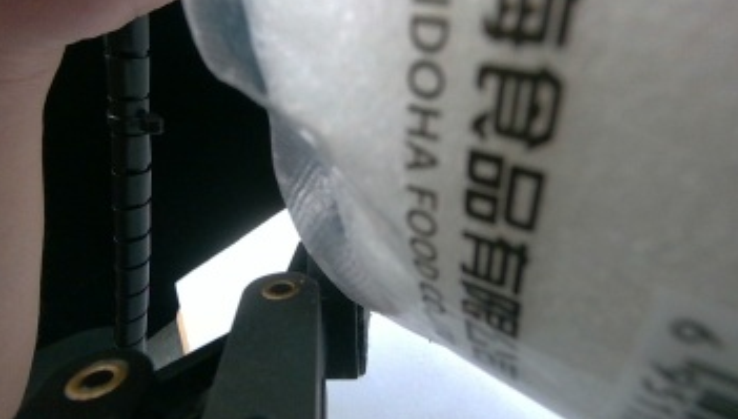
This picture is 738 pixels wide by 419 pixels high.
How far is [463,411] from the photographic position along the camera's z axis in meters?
0.23

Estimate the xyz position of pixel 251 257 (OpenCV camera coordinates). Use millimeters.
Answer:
(-100, 41, 399)

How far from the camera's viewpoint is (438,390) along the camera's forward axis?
24.6cm

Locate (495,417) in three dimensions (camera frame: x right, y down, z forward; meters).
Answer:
(0.062, 0.102, 0.223)

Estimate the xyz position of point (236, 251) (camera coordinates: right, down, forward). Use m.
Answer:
(-0.117, 0.037, 0.415)

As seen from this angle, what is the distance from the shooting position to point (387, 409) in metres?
0.25

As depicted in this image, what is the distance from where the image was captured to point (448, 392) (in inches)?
9.56

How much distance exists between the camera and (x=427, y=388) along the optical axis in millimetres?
249

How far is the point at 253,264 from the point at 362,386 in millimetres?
164

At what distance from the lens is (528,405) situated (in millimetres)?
220

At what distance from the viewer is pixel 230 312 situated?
0.36 m

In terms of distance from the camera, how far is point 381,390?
26.0cm

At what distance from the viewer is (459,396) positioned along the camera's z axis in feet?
0.78
